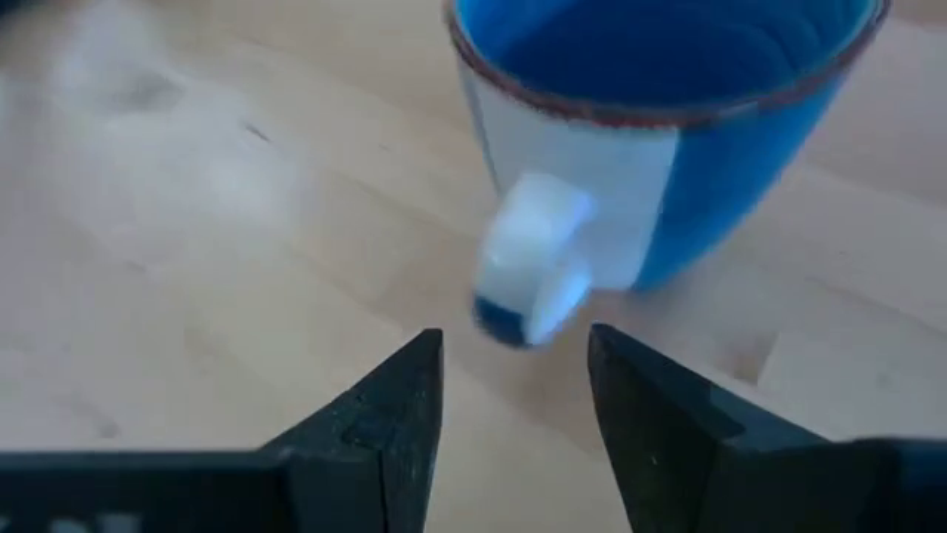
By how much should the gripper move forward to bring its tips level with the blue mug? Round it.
1 cm
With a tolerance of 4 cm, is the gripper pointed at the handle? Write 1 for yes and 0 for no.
1
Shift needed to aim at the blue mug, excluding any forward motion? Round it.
right 2 cm, up 3 cm
